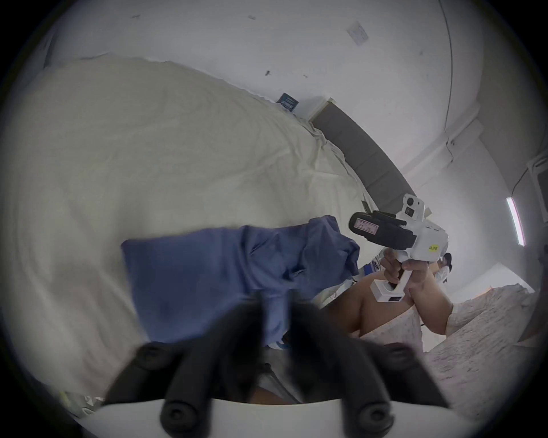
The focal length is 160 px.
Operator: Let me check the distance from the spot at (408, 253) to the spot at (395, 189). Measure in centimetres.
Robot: 80.3 centimetres.
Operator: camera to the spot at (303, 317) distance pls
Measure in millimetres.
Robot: 70 millimetres.
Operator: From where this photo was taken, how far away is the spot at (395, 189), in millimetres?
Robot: 804 millimetres.
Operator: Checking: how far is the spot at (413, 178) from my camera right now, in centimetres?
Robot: 337.3 centimetres.
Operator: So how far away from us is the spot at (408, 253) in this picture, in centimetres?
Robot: 22.1 centimetres.
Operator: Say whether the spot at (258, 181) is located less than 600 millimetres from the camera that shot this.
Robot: Yes.
